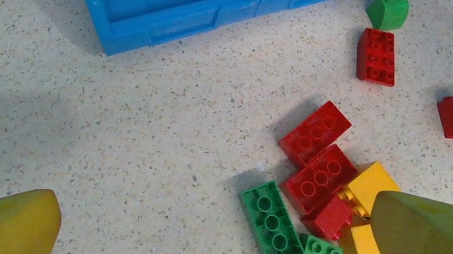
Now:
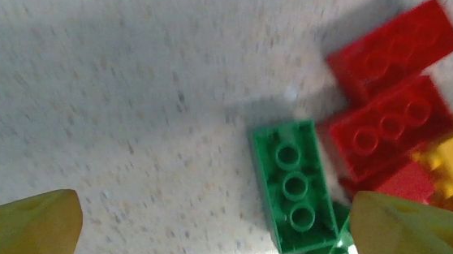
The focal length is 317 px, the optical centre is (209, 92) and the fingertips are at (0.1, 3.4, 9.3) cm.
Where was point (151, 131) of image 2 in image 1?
[178, 202]
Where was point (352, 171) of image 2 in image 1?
[304, 209]
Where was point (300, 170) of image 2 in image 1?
[274, 213]
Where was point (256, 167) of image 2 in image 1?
[247, 217]
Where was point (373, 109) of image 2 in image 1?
[308, 169]
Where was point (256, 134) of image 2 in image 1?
[243, 194]
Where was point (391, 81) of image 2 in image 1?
[315, 152]
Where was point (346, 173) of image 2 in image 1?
[301, 211]
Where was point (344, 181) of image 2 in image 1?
[302, 217]
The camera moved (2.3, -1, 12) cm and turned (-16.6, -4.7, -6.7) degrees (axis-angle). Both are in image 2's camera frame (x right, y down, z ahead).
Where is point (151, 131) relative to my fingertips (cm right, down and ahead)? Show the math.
Same point in image 1: (178, 202)
Lens distortion: small
Corrected for the turn = (178, 202) rotated by (16.6, 4.7, 6.7) degrees = (198, 103)
Disparity in x = 198 - 151 = 47 px
Pixels from centre = 198 - 209 = -11 px
Depth = (focal length * move right - pixels from centre * move ahead) / disparity = (317 * 2.3 - (-11) * 12) / 47 = (729.1 - (-132)) / 47 = 861.1 / 47 = 18.3 cm
Right of the camera = (x - centre x) * depth / focal length = (151 - 209) * 18.3 / 317 = -3.3 cm
Down from the camera = (y - centre y) * depth / focal length = (131 - 92) * 18.3 / 317 = 2.3 cm
Offset = (right, down, depth) - fingertips = (-3.3, 2.3, 18.3) - (0.1, 3.4, 9.3) = (-3.4, -1.1, 9.0) cm
Between the fingers? no
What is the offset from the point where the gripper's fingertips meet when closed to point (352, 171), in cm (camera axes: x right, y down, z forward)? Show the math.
Same point in image 1: (304, 209)
Lens distortion: small
Corrected for the turn = (304, 209) rotated by (16.6, 4.7, 6.7) degrees = (317, 125)
Disparity in y = 125 - 171 = -46 px
Pixels from centre = 125 - 92 = 33 px
Depth = (focal length * move down - pixels from centre * move ahead) / disparity = (317 * (-1) - 33 * 12) / (-46) = (-317 - 396) / (-46) = -713 / (-46) = 15.5 cm
Right of the camera = (x - centre x) * depth / focal length = (352 - 209) * 15.5 / 317 = 7.0 cm
Down from the camera = (y - centre y) * depth / focal length = (171 - 92) * 15.5 / 317 = 3.9 cm
Offset = (right, down, depth) - fingertips = (7.0, 3.9, 15.5) - (0.1, 3.4, 9.3) = (6.9, 0.5, 6.2) cm
Between the fingers? no
